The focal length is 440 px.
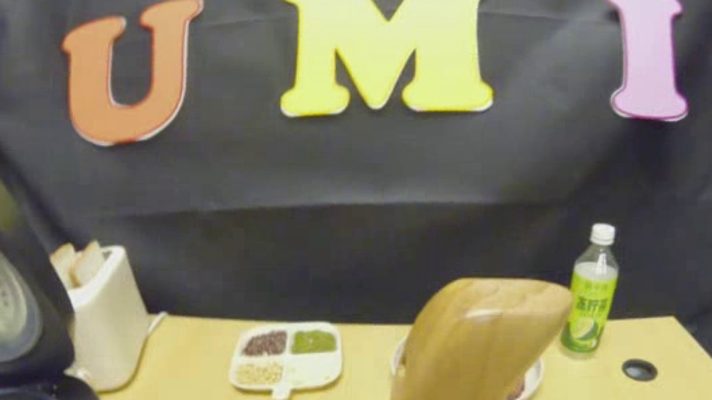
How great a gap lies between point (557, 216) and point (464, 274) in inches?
8.25

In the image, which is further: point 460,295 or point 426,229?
point 426,229

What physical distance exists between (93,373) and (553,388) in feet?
2.06

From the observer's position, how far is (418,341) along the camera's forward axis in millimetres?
89

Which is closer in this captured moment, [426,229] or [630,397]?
[630,397]

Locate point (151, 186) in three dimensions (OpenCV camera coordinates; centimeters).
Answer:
(-38.2, -4.2, 74.6)

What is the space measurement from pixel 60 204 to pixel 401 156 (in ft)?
2.19

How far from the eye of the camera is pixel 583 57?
26.08 inches

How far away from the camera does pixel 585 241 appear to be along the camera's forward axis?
2.353 ft

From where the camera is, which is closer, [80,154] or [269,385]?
[269,385]

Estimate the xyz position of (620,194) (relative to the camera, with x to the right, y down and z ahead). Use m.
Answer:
(0.484, -0.029, 0.693)

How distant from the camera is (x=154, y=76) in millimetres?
697

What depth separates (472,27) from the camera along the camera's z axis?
68.5cm

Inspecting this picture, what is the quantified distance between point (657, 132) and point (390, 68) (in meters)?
0.51

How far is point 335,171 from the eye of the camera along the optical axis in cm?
74.3

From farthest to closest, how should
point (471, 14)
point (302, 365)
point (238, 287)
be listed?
point (238, 287), point (471, 14), point (302, 365)

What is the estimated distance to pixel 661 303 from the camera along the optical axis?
71.9cm

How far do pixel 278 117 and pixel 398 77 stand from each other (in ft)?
0.71

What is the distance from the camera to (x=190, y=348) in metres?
0.62

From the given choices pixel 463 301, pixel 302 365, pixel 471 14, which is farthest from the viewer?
pixel 471 14

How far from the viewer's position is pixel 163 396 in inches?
19.61

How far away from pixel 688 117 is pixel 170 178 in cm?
98.5

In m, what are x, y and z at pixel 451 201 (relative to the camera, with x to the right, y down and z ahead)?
(0.162, 0.001, 0.730)
